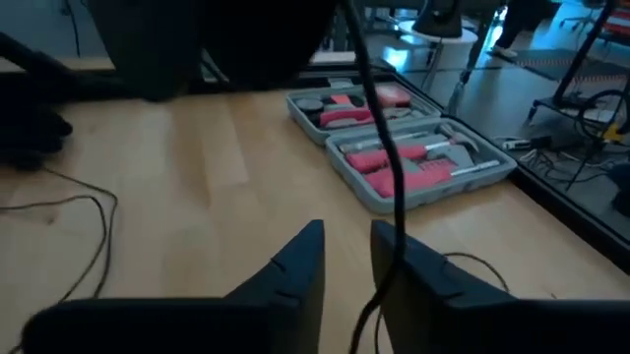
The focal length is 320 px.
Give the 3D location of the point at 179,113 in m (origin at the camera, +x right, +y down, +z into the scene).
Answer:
(-0.192, -0.091, 0.443)

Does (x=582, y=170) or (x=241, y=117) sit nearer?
(x=241, y=117)

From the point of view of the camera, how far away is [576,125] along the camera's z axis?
2241 mm

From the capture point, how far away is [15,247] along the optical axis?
253 millimetres

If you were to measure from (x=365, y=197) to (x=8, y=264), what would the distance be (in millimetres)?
295

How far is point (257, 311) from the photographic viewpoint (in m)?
0.035

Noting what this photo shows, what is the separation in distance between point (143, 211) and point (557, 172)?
7.208 ft

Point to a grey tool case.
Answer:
[404,147]

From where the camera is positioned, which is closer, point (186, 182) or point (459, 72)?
point (186, 182)

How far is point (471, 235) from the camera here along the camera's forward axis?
0.310 meters

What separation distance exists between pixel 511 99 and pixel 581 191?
1.189 m

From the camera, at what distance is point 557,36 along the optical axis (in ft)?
13.077

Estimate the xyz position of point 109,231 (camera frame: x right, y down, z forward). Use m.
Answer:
(-0.179, 0.045, 0.273)

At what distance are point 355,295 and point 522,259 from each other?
0.165 metres

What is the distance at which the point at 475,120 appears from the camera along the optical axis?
227.9 centimetres

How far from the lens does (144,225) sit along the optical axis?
0.282 m

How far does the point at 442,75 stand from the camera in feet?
9.733

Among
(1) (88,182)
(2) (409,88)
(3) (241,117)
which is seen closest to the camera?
(1) (88,182)
